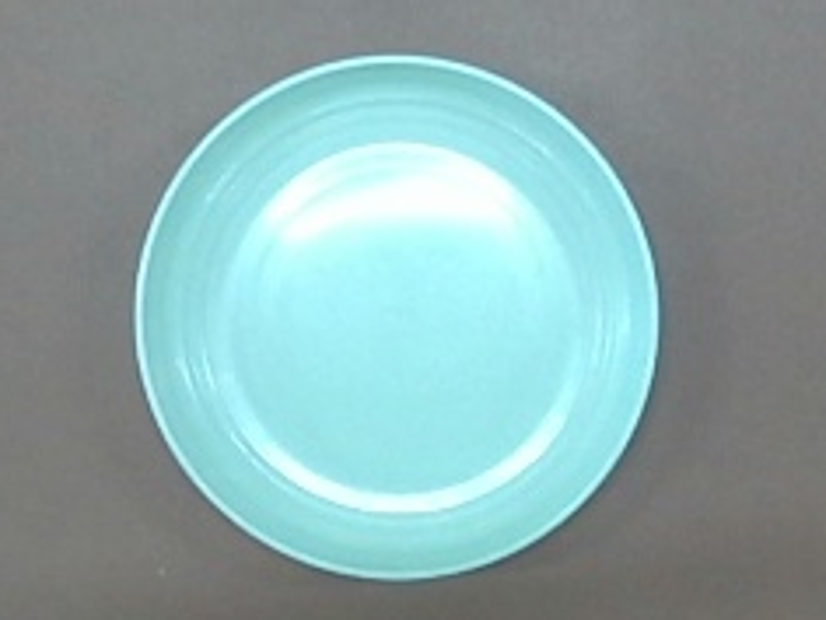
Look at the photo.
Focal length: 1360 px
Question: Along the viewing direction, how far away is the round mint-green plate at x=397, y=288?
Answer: From the viewpoint of this photo, the round mint-green plate at x=397, y=288 is 52.9 cm away.

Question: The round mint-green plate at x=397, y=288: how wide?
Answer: The round mint-green plate at x=397, y=288 is approximately 19.5 cm in width.

